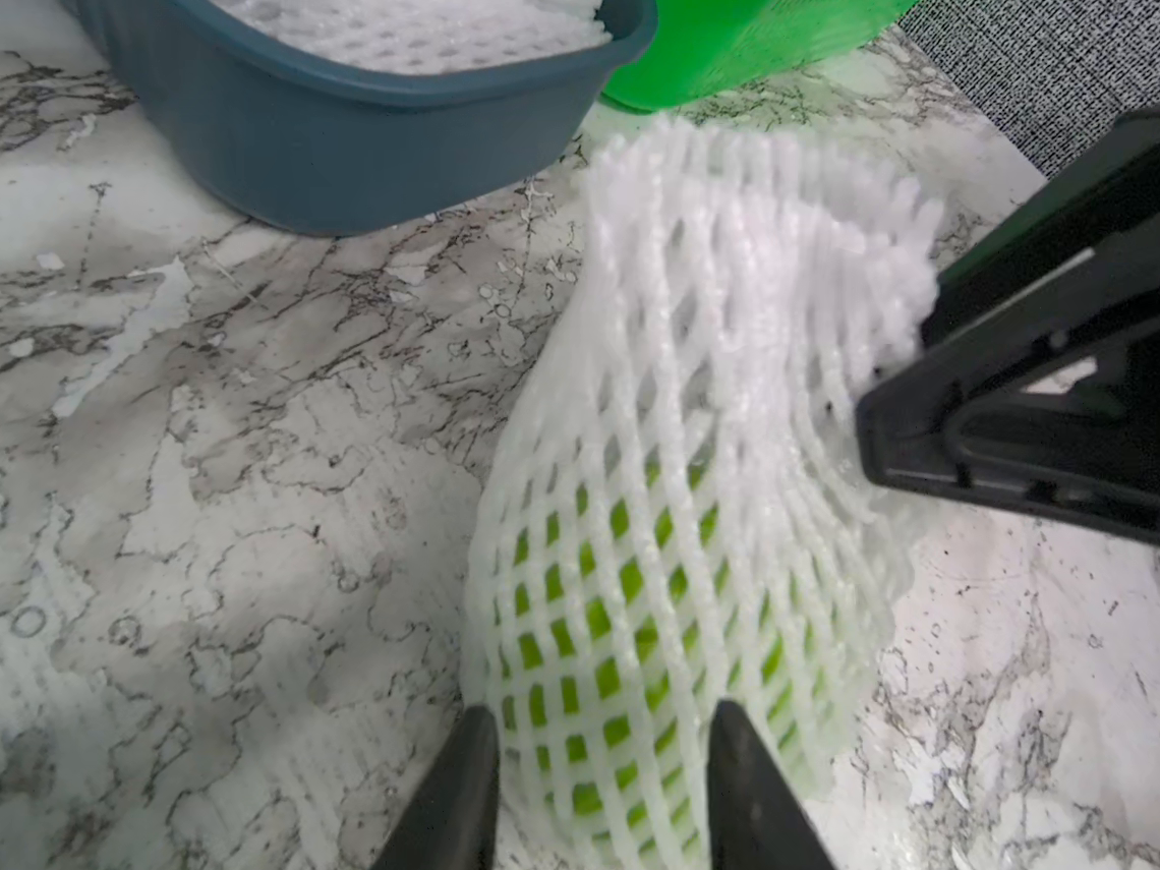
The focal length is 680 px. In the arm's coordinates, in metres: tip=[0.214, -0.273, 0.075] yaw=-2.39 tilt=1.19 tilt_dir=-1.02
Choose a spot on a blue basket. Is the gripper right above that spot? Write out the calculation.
Blue basket: pixel (329, 147)
Where the gripper would land: (530, 762)
Error right in the image ≈ -0.059 m
Error up in the image ≈ 0.118 m
Image right, in the arm's axes = (cos(yaw), sin(yaw)) = (cos(-2.39), sin(-2.39)) = (-0.731, -0.683)
Image up, in the arm's axes = (-sin(yaw), cos(yaw)) = (0.683, -0.731)
Move = error right × image right + error up × image up = -0.059 × (-0.731, -0.683) + 0.118 × (0.683, -0.731) = (0.124, -0.046) m
Goal = tip + move = (0.214, -0.273) + (0.124, -0.046) = (0.338, -0.319) m
Length of the move = √(0.124² + (-0.046)²) = 0.132 m
Lined up (within 0.02 m)? 0.132 ≥ 0.02, so no
